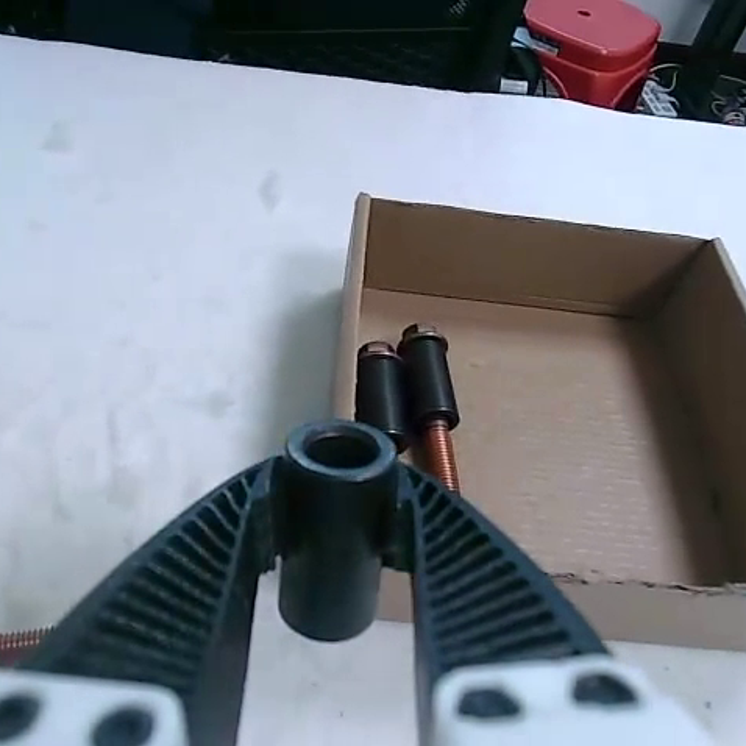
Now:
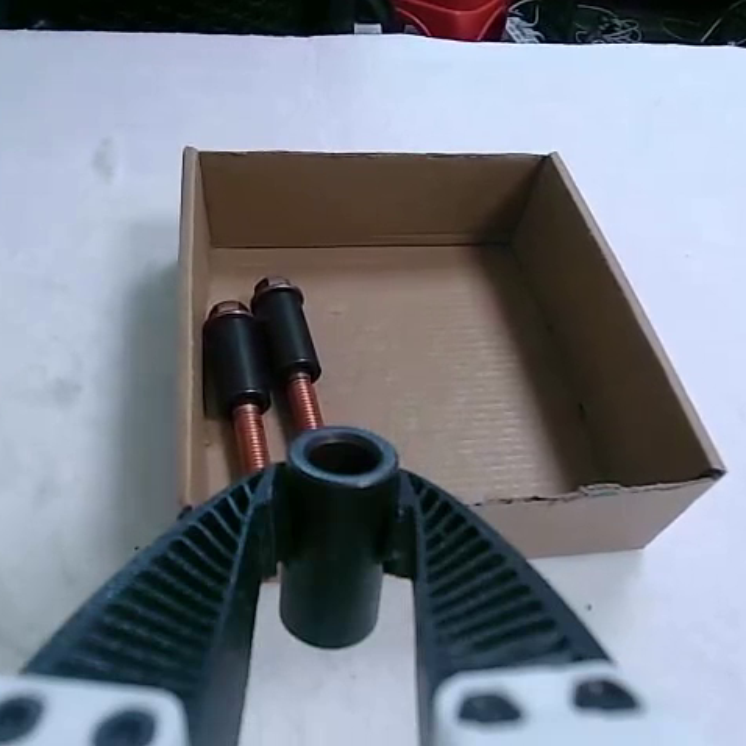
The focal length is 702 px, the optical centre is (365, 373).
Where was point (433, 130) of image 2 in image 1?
[581, 198]
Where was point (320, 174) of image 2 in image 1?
[481, 232]
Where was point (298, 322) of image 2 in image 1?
[442, 371]
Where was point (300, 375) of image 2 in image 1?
[439, 423]
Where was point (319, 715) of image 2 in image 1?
out of view
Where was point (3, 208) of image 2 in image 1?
[177, 225]
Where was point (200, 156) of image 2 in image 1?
[372, 203]
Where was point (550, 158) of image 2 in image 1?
[712, 243]
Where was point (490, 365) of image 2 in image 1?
[624, 440]
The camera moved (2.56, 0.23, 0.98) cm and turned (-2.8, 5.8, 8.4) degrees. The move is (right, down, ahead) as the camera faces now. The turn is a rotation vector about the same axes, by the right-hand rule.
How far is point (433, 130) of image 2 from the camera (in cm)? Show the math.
Same point in image 1: (581, 198)
Lens distortion: small
Corrected for the turn = (581, 198) rotated by (2.8, -5.8, -8.4) degrees = (478, 141)
Shift in x = 478 - 433 = 45 px
Pixels from centre = 478 - 365 = 113 px
Depth = (focal length × move right - pixels from centre × move ahead) / shift = (702 × 2.56 - 113 × 0.98) / 45 = (1797.12 - 110.74) / 45 = 1686.38 / 45 = 37.5 cm
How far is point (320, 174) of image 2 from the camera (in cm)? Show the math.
Same point in image 1: (481, 232)
Lens distortion: small
Corrected for the turn = (481, 232) rotated by (2.8, -5.8, -8.4) degrees = (386, 187)
Shift in x = 386 - 320 = 66 px
Pixels from centre = 386 - 365 = 21 px
Depth = (focal length × move right - pixels from centre × move ahead) / shift = (702 × 2.56 - 21 × 0.98) / 66 = (1797.12 - 20.58) / 66 = 1776.54 / 66 = 26.9 cm
